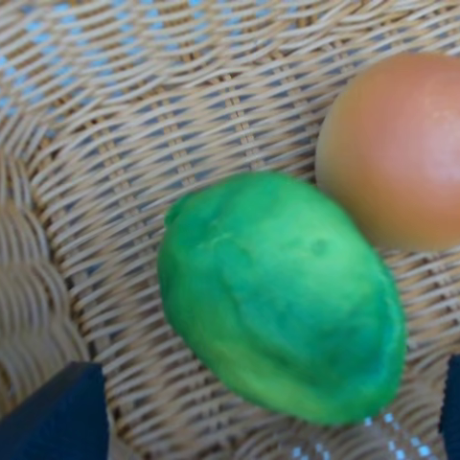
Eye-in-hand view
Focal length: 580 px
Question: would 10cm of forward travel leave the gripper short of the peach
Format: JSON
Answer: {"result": false}

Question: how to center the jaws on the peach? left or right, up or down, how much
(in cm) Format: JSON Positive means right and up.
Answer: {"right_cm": 4, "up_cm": 3}

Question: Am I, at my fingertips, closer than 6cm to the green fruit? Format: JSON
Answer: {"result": true}

